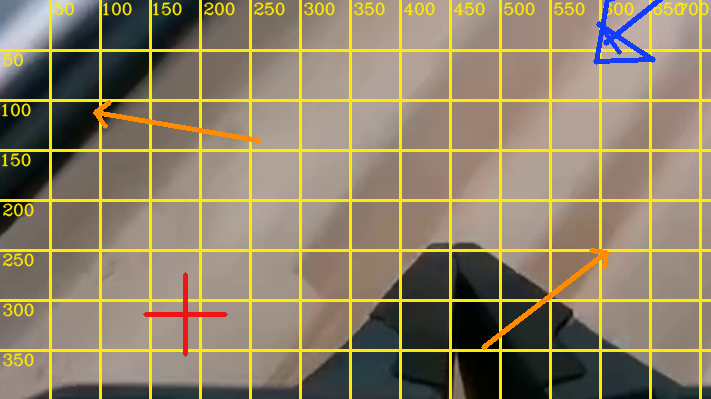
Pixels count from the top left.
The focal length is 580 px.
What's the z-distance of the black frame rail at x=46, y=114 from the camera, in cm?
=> about 16.9 centimetres
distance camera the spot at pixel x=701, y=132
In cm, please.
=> about 17.5 centimetres
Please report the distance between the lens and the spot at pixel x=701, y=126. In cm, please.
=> about 17.5 centimetres
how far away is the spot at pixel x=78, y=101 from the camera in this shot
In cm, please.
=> about 17.1 centimetres
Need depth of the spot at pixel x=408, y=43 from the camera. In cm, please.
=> about 18.1 centimetres
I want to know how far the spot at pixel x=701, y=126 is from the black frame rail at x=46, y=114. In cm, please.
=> about 19.9 centimetres
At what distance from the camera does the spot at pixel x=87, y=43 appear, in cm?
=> about 17.1 centimetres
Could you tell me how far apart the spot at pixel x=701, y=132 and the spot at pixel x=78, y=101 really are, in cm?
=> about 19.1 centimetres
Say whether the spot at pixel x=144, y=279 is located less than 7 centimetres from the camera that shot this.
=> no
